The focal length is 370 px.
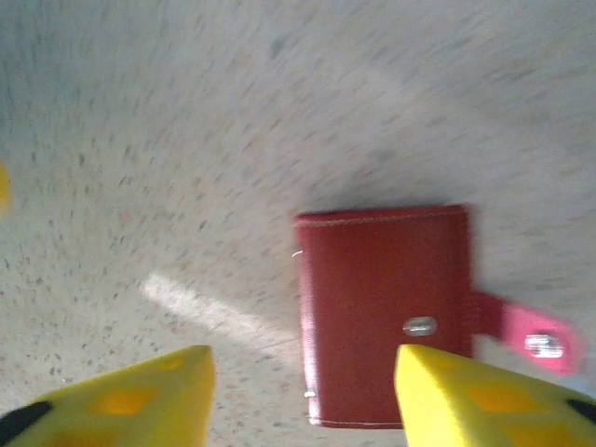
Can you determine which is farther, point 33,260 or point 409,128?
point 33,260

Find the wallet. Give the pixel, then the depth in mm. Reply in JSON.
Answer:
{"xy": [386, 307], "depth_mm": 162}

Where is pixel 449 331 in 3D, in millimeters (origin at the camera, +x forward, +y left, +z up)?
(160, -66, -46)

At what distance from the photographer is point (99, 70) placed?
0.596ft

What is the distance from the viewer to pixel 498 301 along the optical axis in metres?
0.17

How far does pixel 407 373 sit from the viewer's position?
0.08 m

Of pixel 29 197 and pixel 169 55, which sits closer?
pixel 169 55

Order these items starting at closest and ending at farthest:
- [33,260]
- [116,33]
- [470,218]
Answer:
[470,218]
[116,33]
[33,260]

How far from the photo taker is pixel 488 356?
0.18 metres

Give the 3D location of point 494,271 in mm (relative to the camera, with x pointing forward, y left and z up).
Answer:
(172, -92, -21)

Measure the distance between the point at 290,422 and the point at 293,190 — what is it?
125mm

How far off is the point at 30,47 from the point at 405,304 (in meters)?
0.23

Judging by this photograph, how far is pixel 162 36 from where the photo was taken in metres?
0.17

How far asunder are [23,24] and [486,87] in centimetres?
22.7

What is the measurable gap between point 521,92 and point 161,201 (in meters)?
0.18

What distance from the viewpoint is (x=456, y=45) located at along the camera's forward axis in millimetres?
160

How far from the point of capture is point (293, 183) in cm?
17.8

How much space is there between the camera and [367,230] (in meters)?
0.16
